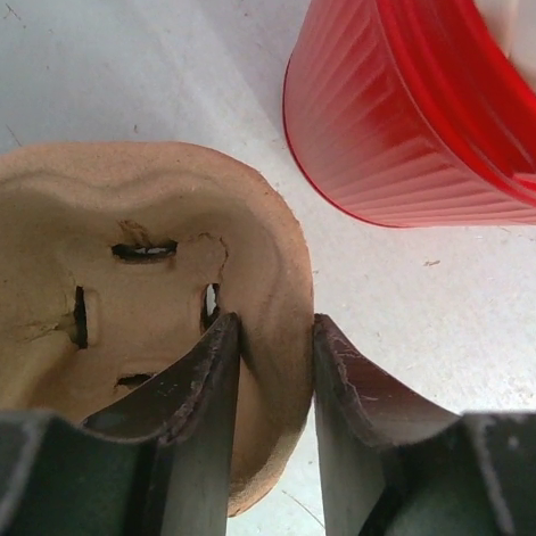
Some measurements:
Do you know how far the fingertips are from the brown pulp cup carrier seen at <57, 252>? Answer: ~7.9 cm.
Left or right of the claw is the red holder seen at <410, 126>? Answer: Right.
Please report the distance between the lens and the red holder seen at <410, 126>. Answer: ~9.9 cm.
